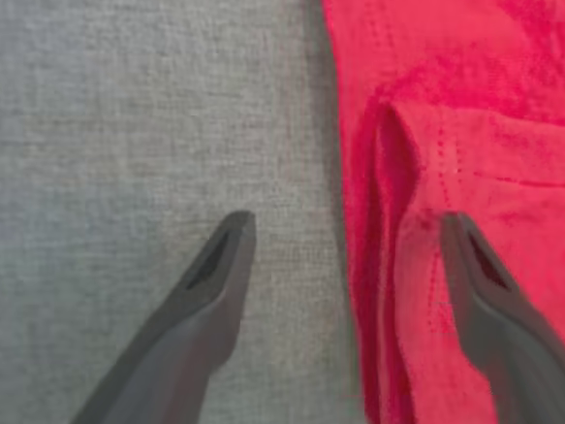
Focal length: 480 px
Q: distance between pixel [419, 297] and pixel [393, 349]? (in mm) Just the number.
15

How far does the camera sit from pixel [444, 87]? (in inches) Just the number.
4.6

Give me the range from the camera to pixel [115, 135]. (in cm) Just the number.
10.1

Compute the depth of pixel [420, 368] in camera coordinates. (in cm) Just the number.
12.3

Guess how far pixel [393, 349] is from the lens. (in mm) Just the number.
119

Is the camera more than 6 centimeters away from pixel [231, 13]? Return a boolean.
true

